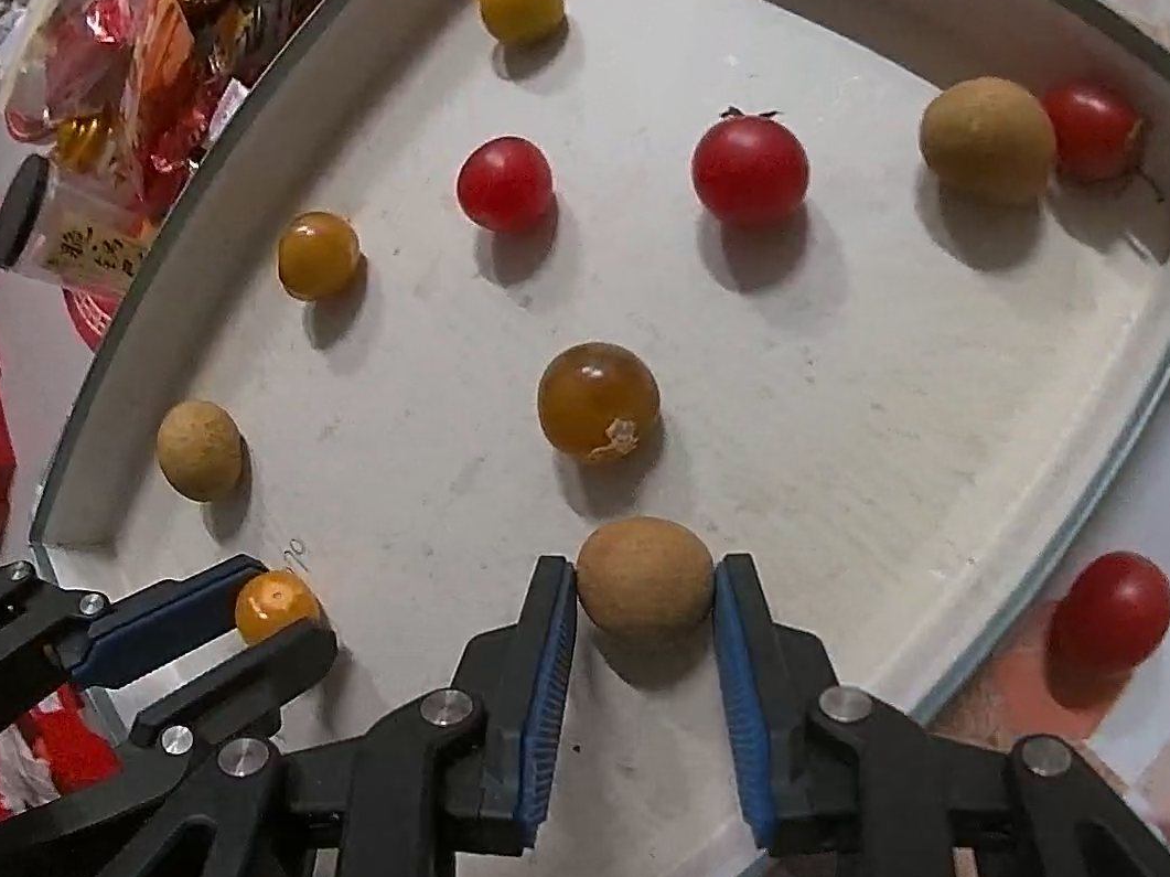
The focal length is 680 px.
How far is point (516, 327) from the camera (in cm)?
14.9
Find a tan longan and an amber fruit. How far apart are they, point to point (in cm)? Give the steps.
Tan longan: pixel (645, 577), depth ≈ 11.3 cm
Amber fruit: pixel (597, 403), depth ≈ 12.0 cm
Difference across the image ≈ 3.1 cm
Depth difference = 12.0 - 11.3 = 0.7 cm
Total distance = sqrt(difference across the image^2 + depth difference^2) = sqrt(3.1^2 + 0.7^2) = 3.2 cm
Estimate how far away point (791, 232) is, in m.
0.135
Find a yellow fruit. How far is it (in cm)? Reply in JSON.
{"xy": [521, 4], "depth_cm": 14.8}
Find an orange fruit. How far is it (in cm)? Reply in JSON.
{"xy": [319, 255], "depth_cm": 15.0}
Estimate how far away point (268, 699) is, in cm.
11.9
